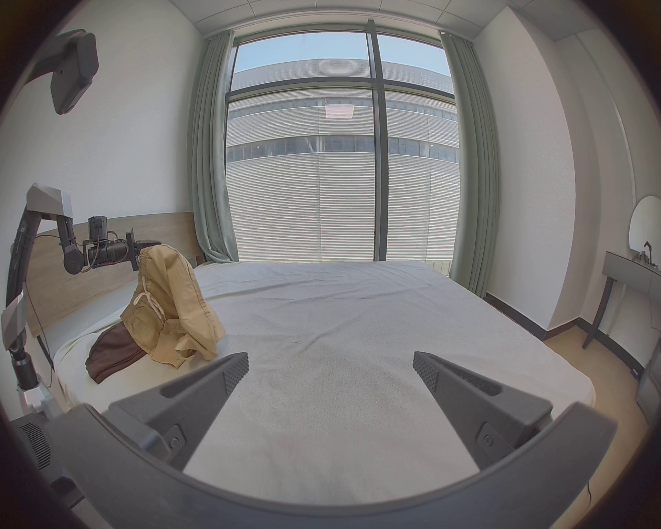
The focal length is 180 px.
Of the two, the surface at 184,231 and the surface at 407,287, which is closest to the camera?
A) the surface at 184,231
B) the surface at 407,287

B

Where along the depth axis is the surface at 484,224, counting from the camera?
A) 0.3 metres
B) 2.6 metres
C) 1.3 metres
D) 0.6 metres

C

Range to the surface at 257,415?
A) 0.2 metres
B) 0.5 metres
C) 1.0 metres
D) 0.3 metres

D

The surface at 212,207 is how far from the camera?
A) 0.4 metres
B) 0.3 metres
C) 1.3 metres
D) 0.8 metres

C

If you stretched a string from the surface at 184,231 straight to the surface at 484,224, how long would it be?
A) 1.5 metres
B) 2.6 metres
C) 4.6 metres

B

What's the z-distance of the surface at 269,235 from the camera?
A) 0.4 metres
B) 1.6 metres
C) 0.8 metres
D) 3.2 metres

B

